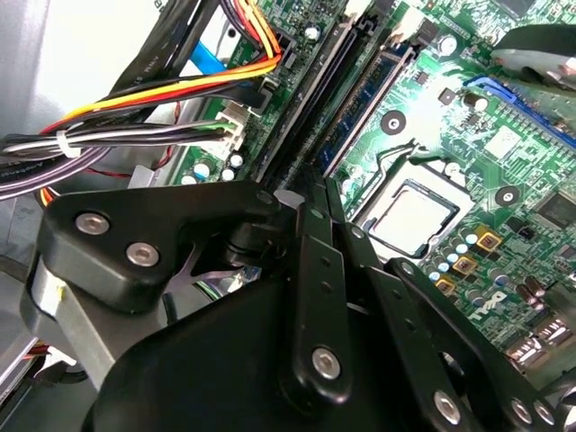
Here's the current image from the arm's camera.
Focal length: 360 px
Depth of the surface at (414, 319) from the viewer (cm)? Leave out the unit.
9.0
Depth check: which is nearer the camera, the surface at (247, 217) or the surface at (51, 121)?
surface at (247, 217)
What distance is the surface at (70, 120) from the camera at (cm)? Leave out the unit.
12.0
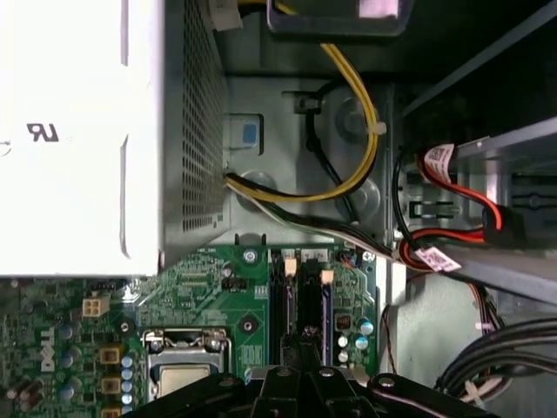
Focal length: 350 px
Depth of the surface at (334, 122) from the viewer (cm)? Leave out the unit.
22.6
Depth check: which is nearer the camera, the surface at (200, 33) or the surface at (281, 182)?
surface at (200, 33)
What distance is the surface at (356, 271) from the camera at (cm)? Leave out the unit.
21.7
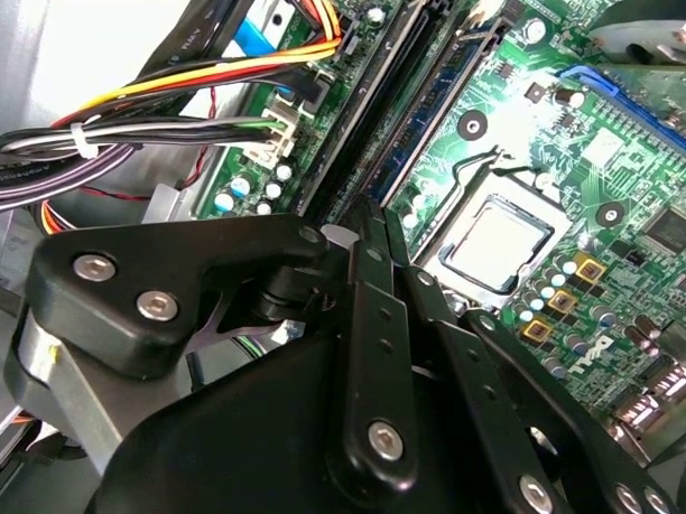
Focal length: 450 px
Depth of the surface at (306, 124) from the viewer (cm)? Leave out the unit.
17.3
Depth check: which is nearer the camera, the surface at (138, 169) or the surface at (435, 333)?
surface at (435, 333)
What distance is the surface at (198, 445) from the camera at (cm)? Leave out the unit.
5.9
